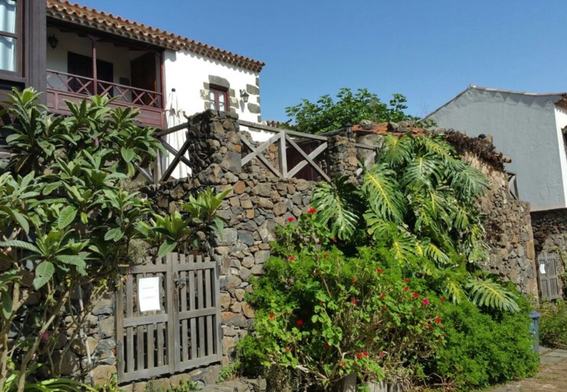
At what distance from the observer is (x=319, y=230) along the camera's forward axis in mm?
7113

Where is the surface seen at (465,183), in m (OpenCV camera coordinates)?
(3.09, -0.21, 8.66)

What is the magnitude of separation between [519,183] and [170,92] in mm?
11210

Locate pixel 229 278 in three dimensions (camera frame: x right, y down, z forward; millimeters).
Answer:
(-644, 994, 6098)

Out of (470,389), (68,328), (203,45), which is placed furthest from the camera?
(203,45)

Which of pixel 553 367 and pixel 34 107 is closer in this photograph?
pixel 34 107

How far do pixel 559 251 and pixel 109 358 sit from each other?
12.1 metres

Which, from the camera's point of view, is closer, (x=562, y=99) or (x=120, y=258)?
(x=120, y=258)

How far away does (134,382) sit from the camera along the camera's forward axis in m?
4.97

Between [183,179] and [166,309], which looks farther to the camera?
[183,179]

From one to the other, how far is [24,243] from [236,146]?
319 cm

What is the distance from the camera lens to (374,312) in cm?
553

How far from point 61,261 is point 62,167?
983 millimetres

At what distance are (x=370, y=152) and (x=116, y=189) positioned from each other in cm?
565

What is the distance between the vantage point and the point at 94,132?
16.7ft

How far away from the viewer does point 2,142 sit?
5.43 meters

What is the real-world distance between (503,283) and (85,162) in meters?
6.34

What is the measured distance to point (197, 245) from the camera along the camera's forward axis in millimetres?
5438

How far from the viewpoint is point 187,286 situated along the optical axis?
5691mm

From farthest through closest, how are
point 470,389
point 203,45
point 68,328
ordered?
point 203,45 > point 470,389 > point 68,328

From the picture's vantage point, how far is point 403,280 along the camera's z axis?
5934 millimetres

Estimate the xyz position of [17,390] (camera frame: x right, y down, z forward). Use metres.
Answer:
(-2.15, 1.57, 4.11)

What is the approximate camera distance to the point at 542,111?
628 inches
